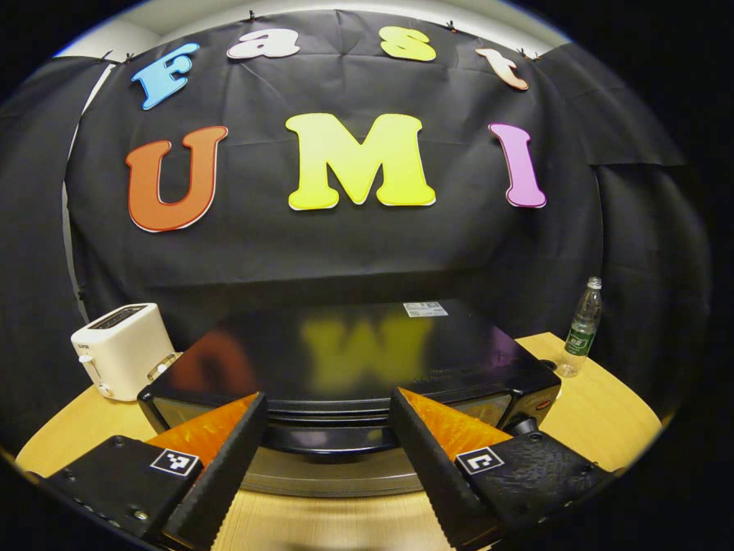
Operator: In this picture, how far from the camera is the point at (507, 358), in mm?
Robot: approx. 181 millimetres
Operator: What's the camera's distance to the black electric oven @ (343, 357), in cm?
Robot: approx. 19.5 centimetres
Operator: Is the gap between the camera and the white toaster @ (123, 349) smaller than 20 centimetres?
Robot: no
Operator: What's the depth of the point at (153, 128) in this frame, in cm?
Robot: approx. 40.6 centimetres
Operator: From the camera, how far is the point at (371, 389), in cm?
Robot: approx. 15.3 centimetres
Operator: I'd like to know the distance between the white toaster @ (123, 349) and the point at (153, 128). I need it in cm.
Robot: approx. 62.4 centimetres
